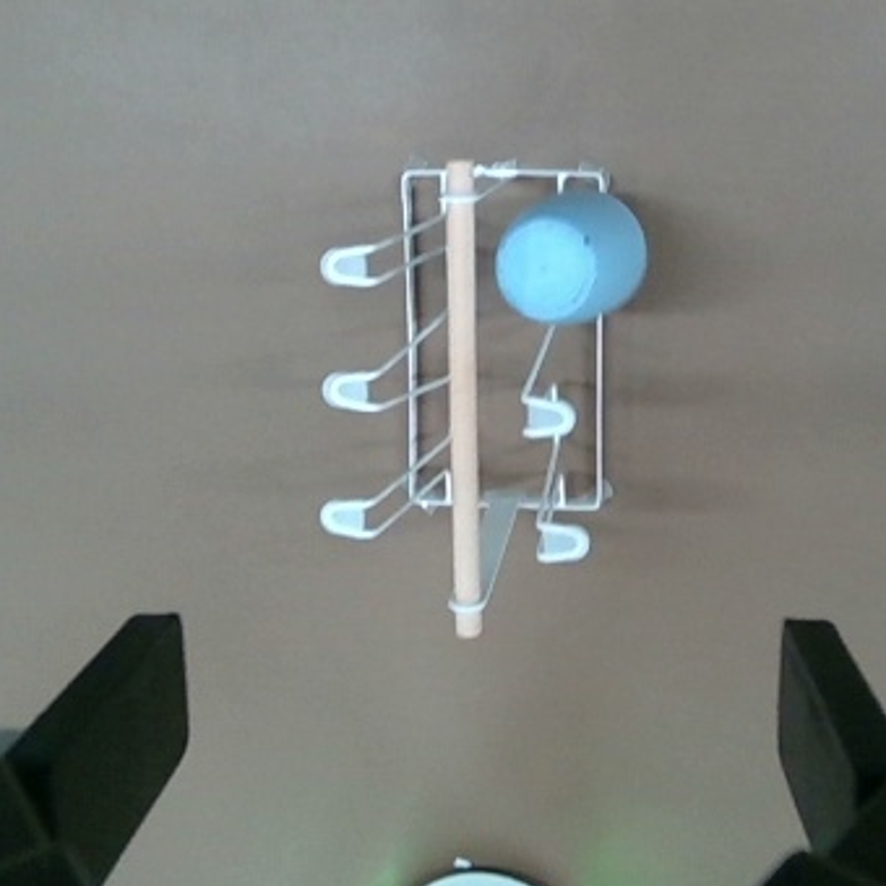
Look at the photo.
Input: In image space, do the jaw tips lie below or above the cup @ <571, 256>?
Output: below
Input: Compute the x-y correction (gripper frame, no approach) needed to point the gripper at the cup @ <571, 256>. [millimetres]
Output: 23 millimetres right and 52 millimetres up
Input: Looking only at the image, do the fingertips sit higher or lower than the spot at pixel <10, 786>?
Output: higher
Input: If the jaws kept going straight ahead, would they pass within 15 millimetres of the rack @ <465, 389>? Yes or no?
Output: no
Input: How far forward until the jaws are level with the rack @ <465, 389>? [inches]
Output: ~13.8 inches
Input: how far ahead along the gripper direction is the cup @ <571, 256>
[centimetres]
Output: ~35.2 centimetres
